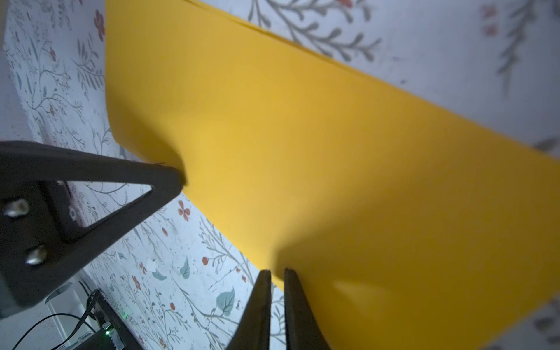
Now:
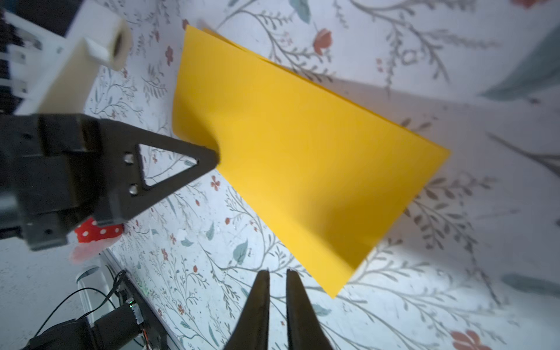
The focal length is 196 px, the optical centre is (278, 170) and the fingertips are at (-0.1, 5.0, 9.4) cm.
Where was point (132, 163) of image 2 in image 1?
[25, 214]
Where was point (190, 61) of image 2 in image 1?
[120, 38]
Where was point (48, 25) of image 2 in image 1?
out of view
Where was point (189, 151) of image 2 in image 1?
[133, 178]
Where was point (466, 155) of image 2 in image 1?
out of view
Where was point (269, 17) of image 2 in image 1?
out of view
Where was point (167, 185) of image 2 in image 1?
[105, 233]
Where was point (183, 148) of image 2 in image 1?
[122, 175]
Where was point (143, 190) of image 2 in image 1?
[63, 245]
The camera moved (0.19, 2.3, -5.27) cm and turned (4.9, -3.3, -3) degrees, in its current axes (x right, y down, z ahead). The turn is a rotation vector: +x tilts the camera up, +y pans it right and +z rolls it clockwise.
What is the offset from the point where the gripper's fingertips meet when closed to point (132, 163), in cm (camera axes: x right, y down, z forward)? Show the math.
In image 1: (25, 214)
Lens distortion: small
Without the rotation = (25, 214) rotated by (-4.9, 3.3, 3) degrees = (46, 216)
Parallax in x = 46 - 132 = -86 px
Pixels from centre = 46 - 278 = -232 px
Depth = (focal length * move right - pixels from centre * move ahead) / parallax = (196 * 0.19 - (-232) * (-5.27)) / (-86) = (37.24 - 1222.64) / (-86) = -1185.4 / (-86) = 13.8 cm
Right of the camera = (x - centre x) * depth / focal length = (132 - 278) * 13.8 / 196 = -10.3 cm
Down from the camera = (y - centre y) * depth / focal length = (163 - 170) * 13.8 / 196 = -0.5 cm
From the fingertips = (right, down, depth) - fingertips = (-10.3, -0.5, 13.8) - (-0.1, 5.0, 9.4) = (-10.2, -5.5, 4.4) cm
Is that point where the fingertips would close? no
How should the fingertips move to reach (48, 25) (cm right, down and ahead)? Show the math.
In image 1: out of view, so can't triangulate
Estimated depth ≈ 11.5 cm
Right of the camera ≈ -13.6 cm
Down from the camera ≈ -8.0 cm
From the fingertips = (right, down, depth) - fingertips = (-13.6, -8.0, 11.5) - (-0.1, 5.0, 9.4) = (-13.5, -13.0, 2.1) cm
Is that point where the fingertips would close? no
